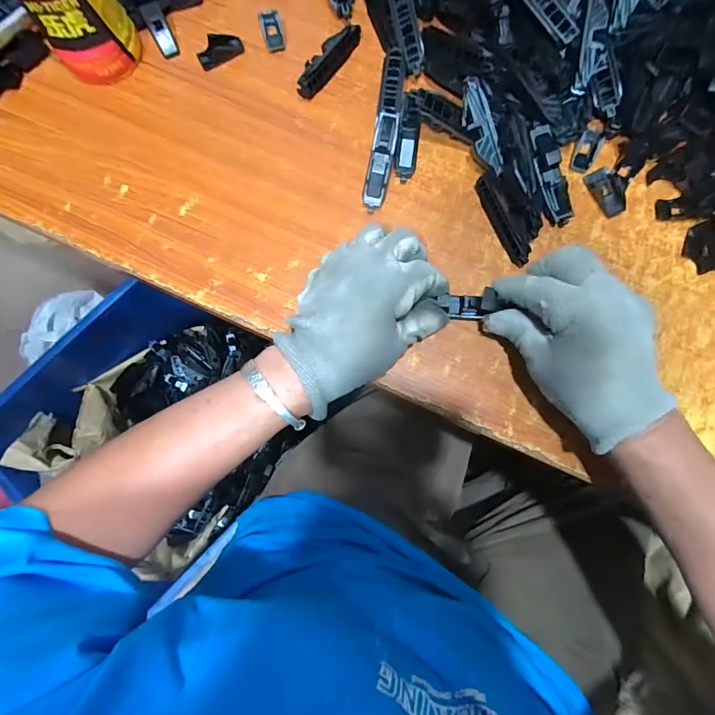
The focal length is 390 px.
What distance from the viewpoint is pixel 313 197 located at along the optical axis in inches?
13.55

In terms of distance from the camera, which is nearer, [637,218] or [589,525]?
[637,218]

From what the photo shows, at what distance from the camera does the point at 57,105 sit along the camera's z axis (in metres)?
0.360

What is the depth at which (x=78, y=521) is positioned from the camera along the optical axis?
0.766 feet

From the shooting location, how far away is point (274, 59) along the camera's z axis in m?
0.361

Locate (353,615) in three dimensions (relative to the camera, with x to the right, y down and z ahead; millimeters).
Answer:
(-3, 177, 269)

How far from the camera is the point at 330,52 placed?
1.131 feet

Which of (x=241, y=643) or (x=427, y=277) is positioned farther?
(x=427, y=277)

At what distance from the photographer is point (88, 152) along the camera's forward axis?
352mm

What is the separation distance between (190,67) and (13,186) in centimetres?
18.8

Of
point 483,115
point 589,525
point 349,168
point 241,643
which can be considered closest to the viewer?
point 241,643

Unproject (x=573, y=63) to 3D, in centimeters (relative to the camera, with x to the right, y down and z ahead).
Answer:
(17.6, -24.0, 32.1)

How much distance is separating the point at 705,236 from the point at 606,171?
94 mm

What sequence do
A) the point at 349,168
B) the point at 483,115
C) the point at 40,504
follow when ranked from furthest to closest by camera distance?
the point at 349,168
the point at 483,115
the point at 40,504

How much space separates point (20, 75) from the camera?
35.7 cm

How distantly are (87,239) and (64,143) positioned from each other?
3.95 inches

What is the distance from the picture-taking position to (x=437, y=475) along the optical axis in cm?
42.6

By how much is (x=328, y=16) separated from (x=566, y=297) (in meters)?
0.343

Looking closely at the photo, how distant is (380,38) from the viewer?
36.2 cm

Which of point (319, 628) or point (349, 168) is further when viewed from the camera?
point (349, 168)

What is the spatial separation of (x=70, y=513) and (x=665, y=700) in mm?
567

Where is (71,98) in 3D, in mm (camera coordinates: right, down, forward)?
(-262, -237, 361)

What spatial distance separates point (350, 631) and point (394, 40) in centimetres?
46.2
